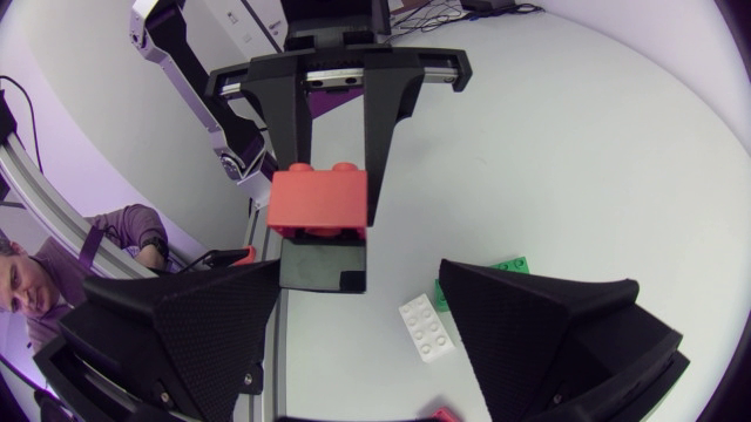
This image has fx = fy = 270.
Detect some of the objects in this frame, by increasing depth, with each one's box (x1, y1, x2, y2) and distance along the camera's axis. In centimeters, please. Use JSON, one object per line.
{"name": "green toy brick", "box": [435, 257, 529, 312], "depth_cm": 21.8}
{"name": "white toy brick", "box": [399, 293, 455, 362], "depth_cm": 22.0}

